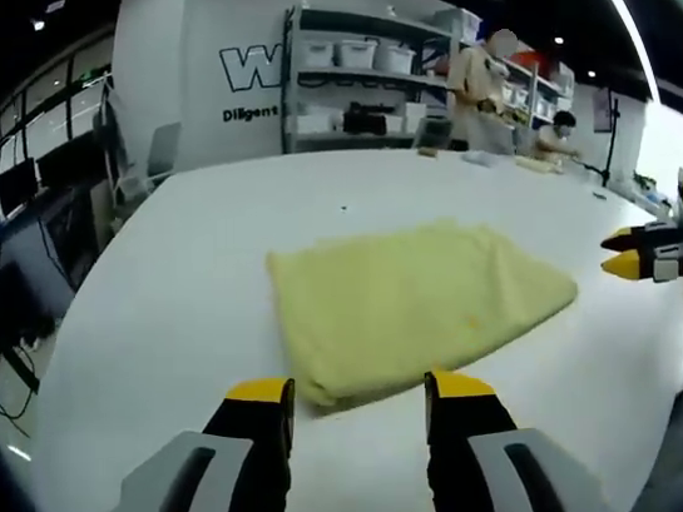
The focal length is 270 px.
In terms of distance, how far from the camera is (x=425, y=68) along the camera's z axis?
7.762ft

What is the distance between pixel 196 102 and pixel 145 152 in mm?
642

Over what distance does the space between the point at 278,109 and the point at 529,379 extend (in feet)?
8.673

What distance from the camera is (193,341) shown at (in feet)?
0.705

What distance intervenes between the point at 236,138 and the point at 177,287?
2.372 metres

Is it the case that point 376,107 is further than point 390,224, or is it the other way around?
point 376,107

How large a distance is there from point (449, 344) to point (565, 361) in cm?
13.0

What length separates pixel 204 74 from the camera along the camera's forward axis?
1758 mm

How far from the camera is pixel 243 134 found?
221.2 centimetres

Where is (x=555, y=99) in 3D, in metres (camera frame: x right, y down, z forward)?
(3.544, -2.697, 2.785)

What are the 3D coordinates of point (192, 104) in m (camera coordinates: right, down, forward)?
(-1.393, -1.372, 1.863)

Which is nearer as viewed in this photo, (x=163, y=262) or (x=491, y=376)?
(x=491, y=376)

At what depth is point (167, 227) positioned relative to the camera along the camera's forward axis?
16.78 inches

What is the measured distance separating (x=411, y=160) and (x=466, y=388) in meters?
0.894

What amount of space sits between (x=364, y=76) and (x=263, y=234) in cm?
242.6

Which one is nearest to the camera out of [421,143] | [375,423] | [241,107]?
[375,423]

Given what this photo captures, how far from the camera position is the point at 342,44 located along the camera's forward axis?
61.70 inches

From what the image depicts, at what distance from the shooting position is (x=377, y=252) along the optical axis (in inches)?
13.07

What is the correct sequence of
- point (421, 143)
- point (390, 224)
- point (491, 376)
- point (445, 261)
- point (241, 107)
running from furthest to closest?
point (241, 107) → point (421, 143) → point (390, 224) → point (445, 261) → point (491, 376)

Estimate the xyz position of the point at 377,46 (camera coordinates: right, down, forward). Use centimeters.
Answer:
(26.1, -173.6, 169.0)

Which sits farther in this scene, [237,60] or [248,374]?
[237,60]

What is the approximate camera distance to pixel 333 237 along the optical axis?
38.1 centimetres

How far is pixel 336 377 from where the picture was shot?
6.81 inches
